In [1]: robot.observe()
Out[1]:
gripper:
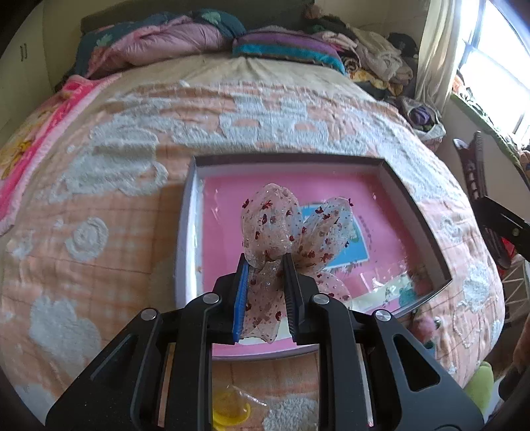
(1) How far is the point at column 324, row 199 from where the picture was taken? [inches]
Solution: 10.4 inches.
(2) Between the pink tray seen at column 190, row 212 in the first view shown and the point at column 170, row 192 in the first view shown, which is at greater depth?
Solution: The point at column 170, row 192 in the first view shown.
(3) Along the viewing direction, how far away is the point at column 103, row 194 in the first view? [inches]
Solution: 9.0 inches.
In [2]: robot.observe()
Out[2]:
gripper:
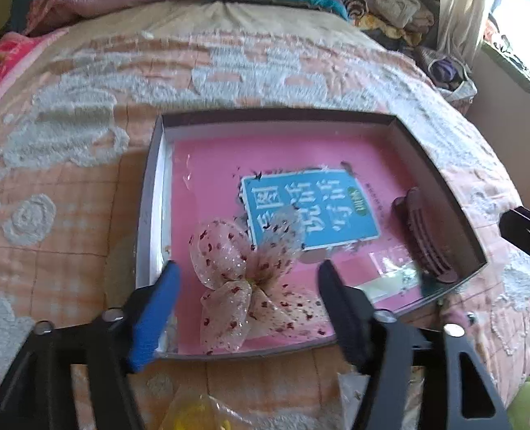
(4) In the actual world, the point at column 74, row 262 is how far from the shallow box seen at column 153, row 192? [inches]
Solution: 3.8 inches.
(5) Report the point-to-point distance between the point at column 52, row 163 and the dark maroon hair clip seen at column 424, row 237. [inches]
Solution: 16.6 inches.
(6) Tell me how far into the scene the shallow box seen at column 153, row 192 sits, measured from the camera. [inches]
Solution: 7.7 inches.
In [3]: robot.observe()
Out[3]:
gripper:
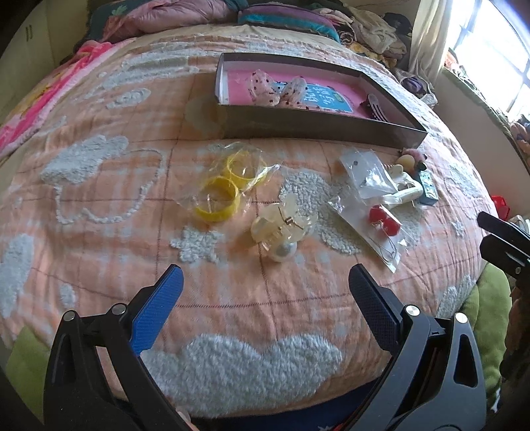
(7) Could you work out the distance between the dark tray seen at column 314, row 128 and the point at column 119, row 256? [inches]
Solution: 8.6 inches.
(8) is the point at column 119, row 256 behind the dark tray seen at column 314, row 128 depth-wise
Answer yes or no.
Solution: No.
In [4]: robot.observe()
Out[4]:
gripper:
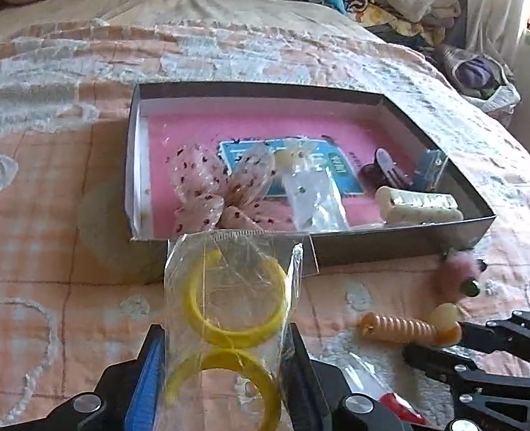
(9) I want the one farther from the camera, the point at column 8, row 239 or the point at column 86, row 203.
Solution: The point at column 86, row 203.
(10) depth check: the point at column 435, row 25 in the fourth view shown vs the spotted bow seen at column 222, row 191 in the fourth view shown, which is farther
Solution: The point at column 435, row 25 in the fourth view shown.
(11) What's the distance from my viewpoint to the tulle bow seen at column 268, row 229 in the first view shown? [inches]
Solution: 4.5 inches.
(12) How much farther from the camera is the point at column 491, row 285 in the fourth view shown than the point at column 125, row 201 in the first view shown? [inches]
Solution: 2.0 inches.
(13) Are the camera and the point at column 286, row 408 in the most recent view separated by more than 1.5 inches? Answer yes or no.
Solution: Yes.
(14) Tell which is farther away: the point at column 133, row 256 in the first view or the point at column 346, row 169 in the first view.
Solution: The point at column 346, row 169 in the first view.
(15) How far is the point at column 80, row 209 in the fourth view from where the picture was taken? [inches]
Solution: 9.8 inches.
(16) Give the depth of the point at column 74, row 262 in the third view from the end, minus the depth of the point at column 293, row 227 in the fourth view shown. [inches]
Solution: -3.0 inches.
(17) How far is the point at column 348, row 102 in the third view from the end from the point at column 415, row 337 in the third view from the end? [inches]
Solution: 15.0 inches.
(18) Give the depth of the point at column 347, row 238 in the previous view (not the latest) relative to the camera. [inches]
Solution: 6.3 inches.
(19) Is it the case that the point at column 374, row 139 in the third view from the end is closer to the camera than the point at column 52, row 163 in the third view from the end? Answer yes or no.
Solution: No.
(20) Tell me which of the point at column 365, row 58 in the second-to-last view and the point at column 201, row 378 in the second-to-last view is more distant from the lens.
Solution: The point at column 365, row 58 in the second-to-last view.
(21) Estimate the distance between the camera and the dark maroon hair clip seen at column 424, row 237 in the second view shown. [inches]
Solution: 8.8 inches.
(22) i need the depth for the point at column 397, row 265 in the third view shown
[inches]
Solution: 6.0 inches.
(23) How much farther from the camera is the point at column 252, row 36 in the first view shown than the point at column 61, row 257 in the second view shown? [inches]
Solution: 22.9 inches.
